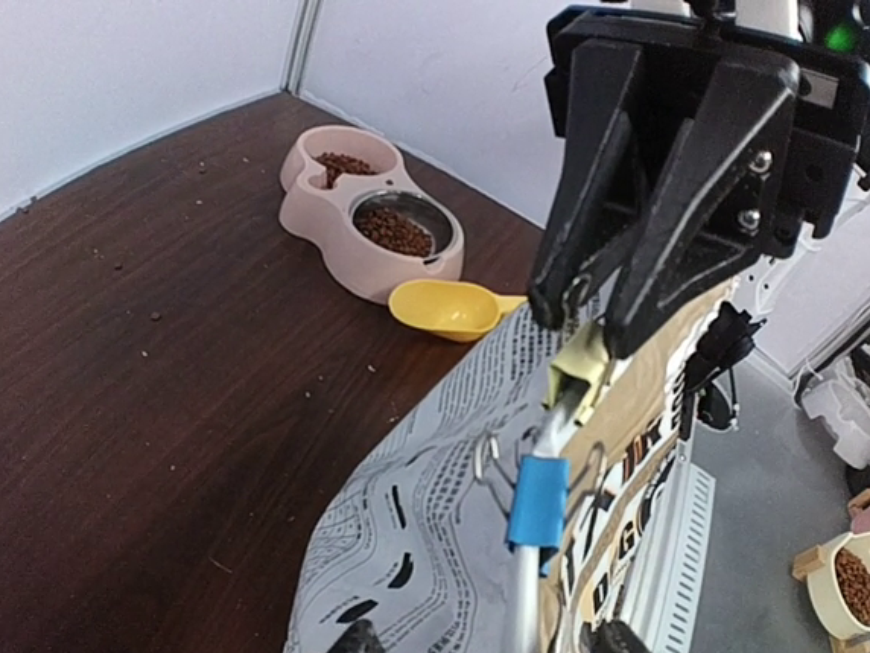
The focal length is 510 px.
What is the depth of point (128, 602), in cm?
26.0
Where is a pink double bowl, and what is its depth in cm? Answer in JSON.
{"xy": [317, 213], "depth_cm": 50.6}
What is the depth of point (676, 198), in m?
0.10
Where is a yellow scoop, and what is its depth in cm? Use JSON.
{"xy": [457, 311], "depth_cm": 48.4}
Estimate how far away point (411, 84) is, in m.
0.72
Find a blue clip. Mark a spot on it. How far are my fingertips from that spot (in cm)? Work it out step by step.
Where the fingertips would meet: at (490, 647), depth ≈ 9.3 cm
Blue clip: at (537, 516), depth ≈ 11.1 cm
Ahead = object depth - fingertip depth = 11.1 - 9.3 = 1.8 cm
Right of the fingertips ≈ 1.1 cm
Down from the fingertips ≈ -2.3 cm
Total distance = √(ahead² + right² + down²) = √(1.8² + 1.1² + (-2.3)²) = 3.1 cm
